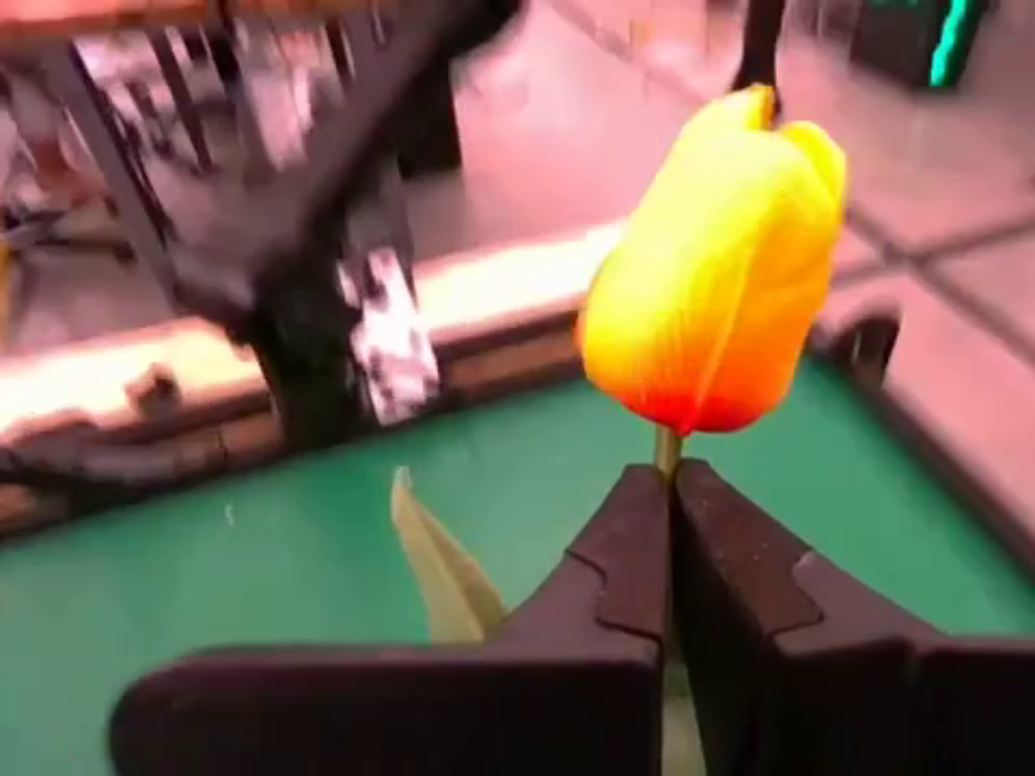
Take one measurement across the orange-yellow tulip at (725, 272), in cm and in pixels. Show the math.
Real span ≈ 4.7 cm
Edges: (644, 415), (811, 125)
Apparent span = √((811 − 644)² + (415 − 125)²) = 335 px
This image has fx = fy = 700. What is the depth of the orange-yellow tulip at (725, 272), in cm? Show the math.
Distance = focal length × real span / apparent span = 700 × 4.7 / 335 = 9.8 cm
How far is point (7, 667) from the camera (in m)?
0.389
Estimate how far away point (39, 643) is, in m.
0.399
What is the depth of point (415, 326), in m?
0.539
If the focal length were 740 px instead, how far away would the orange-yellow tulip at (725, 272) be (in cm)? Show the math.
Distance = focal length × real span / apparent span = 740 × 4.7 / 335 = 10.4 cm
